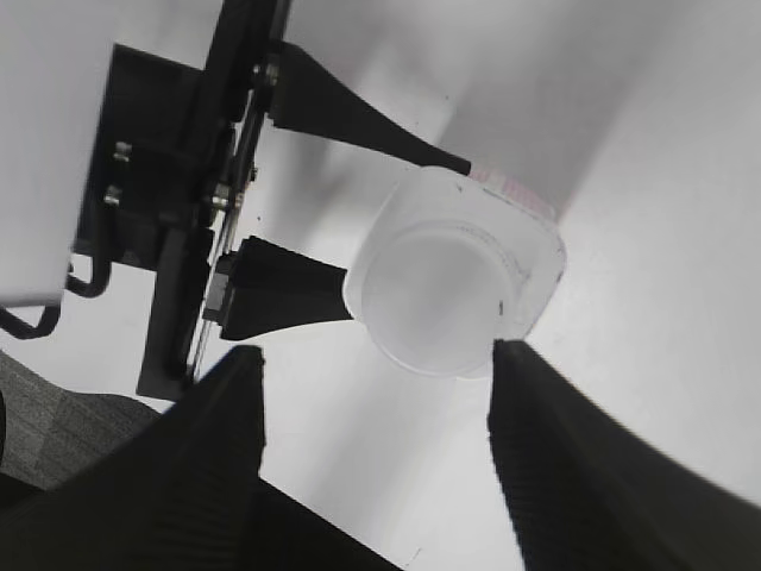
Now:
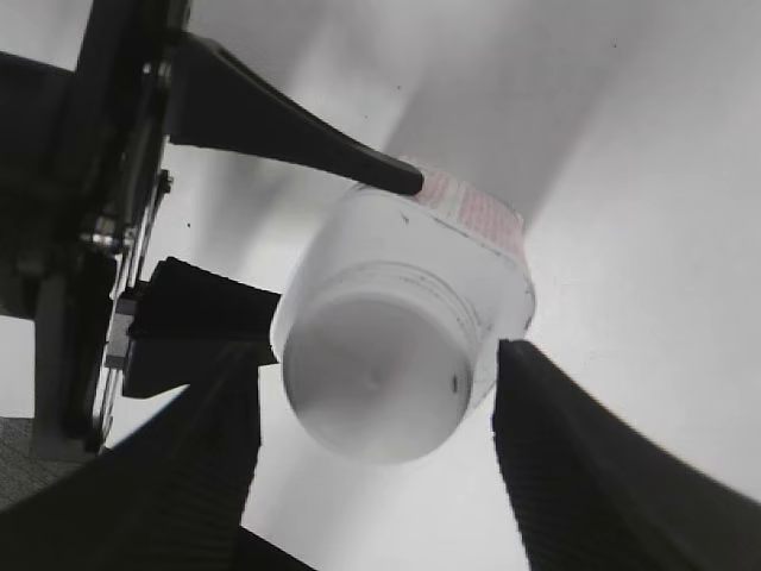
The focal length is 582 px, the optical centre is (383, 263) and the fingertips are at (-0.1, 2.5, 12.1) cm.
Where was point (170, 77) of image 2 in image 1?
[276, 76]
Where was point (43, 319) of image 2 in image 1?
[165, 267]
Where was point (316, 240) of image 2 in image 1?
[383, 212]
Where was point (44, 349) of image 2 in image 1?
[161, 295]
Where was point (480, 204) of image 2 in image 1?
[519, 188]
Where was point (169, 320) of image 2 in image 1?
[257, 279]
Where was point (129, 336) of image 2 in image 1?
[225, 289]
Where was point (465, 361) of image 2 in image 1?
[509, 295]
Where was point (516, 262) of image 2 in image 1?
[550, 226]
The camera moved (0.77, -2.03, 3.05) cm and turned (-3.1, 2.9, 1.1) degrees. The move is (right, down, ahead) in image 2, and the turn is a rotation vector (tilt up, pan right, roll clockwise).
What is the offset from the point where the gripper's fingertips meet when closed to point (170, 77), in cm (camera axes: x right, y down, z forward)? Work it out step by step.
In image 1: (276, 76)
Lens distortion: small
With the camera's turn undone = (276, 76) rotated by (3.1, -2.9, -1.1) degrees = (239, 41)
Shift in x = 239 - 170 = 69 px
Pixels from centre = 239 - 383 = -144 px
Depth = (focal length * move right - pixels from centre * move ahead) / shift = (582 * 0.77 - (-144) * 3.05) / 69 = (448.14 - (-439.2)) / 69 = 887.34 / 69 = 12.9 cm
Right of the camera = (x - centre x) * depth / focal length = (170 - 383) * 12.9 / 582 = -4.7 cm
Down from the camera = (y - centre y) * depth / focal length = (77 - 263) * 12.9 / 582 = -4.1 cm
Offset = (right, down, depth) - fingertips = (-4.7, -4.1, 12.9) - (-0.1, 2.5, 12.1) = (-4.6, -6.6, 0.8) cm
If I closed now, would that point be between the fingertips? no
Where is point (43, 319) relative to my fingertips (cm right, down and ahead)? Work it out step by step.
In image 1: (165, 267)
Lens distortion: small
With the camera's turn undone = (165, 267) rotated by (3.1, -2.9, -1.1) degrees = (130, 240)
Shift in x = 130 - 43 = 87 px
Pixels from centre = 130 - 383 = -253 px
Depth = (focal length * move right - pixels from centre * move ahead) / shift = (582 * 0.77 - (-253) * 3.05) / 87 = (448.14 - (-771.65)) / 87 = 1219.79 / 87 = 14.0 cm
Right of the camera = (x - centre x) * depth / focal length = (43 - 383) * 14.0 / 582 = -8.2 cm
Down from the camera = (y - centre y) * depth / focal length = (319 - 263) * 14.0 / 582 = 1.3 cm
Offset = (right, down, depth) - fingertips = (-8.2, 1.3, 14.0) - (-0.1, 2.5, 12.1) = (-8.1, -1.2, 1.9) cm
If I closed now, would that point be between the fingertips? no
